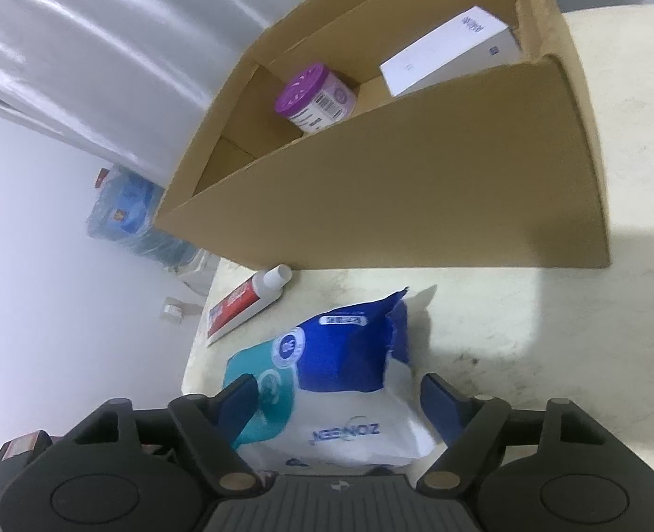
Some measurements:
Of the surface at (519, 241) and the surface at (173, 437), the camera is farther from the surface at (519, 241).
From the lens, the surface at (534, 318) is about 13.5 cm away.
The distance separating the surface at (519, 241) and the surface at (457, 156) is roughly 5.6 cm.
